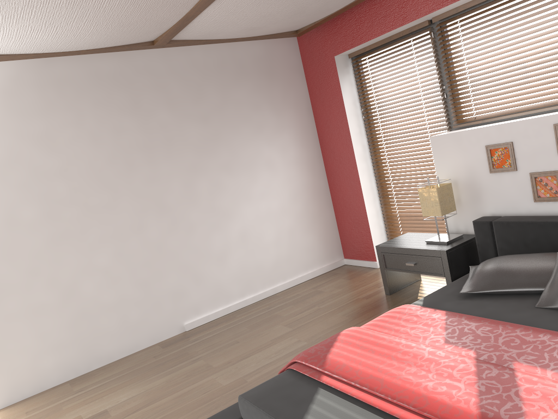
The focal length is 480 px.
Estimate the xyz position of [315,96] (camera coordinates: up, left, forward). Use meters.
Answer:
(1.16, -0.37, 4.96)

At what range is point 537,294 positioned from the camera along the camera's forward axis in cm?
259

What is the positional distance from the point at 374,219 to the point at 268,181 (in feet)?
3.66

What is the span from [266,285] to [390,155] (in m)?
1.72

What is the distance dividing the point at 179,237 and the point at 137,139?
91 centimetres

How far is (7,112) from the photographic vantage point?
3.55 metres

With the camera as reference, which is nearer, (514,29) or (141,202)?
(514,29)

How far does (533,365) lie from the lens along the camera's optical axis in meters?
1.88

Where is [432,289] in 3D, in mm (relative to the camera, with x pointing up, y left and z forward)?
(-644, -1242, 3898)

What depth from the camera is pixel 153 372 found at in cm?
351

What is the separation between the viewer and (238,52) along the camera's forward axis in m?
4.60

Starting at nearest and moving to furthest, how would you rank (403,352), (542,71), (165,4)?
1. (403,352)
2. (165,4)
3. (542,71)

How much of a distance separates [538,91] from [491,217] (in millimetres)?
906

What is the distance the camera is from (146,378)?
3439 mm

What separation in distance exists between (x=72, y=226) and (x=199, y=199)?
109cm

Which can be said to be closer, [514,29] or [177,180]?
[514,29]

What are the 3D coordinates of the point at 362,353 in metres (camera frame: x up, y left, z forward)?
(-0.67, -0.39, 2.27)

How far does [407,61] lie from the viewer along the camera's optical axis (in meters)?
4.20

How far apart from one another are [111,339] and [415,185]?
9.64 ft

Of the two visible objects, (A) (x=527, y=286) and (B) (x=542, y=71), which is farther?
(B) (x=542, y=71)

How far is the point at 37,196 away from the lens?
12.0 feet

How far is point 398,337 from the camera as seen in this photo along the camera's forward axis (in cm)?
236

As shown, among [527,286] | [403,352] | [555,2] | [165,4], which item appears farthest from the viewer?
[555,2]
